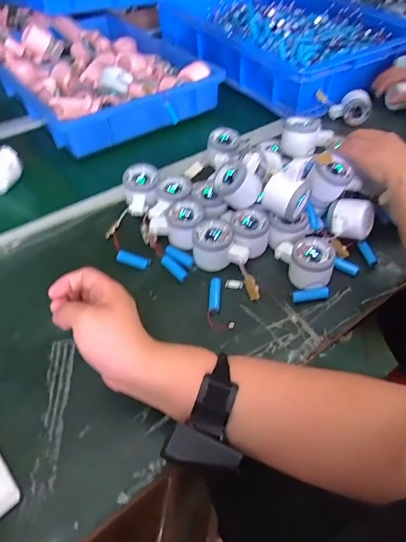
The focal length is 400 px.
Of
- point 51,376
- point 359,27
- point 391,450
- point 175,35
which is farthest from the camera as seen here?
point 175,35

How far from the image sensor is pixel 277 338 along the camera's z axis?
20.07 inches

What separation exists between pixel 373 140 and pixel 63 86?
0.66m

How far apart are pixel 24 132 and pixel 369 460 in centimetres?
87.0

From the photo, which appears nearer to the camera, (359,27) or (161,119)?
(161,119)

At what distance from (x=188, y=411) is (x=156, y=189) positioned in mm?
362

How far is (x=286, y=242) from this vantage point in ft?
1.89

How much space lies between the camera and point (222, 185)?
57.8 centimetres

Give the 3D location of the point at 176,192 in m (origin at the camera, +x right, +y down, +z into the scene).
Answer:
(-0.041, -0.128, 0.647)

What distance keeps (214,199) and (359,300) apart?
10.08 inches

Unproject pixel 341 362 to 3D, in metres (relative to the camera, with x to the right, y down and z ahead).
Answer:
(0.437, 0.286, 1.251)

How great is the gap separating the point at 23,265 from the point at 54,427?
0.25 metres

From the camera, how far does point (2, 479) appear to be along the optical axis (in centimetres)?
41.1

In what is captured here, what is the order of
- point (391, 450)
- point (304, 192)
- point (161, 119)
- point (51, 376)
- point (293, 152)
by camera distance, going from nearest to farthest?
point (391, 450), point (51, 376), point (304, 192), point (293, 152), point (161, 119)

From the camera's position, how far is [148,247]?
0.60m

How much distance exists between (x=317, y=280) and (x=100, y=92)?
574 mm

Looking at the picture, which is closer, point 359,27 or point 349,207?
point 349,207

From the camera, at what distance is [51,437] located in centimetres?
44.8

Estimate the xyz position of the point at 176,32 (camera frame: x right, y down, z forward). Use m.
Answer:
(-0.067, -0.616, 1.013)

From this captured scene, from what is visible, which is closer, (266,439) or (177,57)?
(266,439)

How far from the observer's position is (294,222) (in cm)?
57.0

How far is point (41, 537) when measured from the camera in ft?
1.27

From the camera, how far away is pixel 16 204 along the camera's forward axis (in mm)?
736
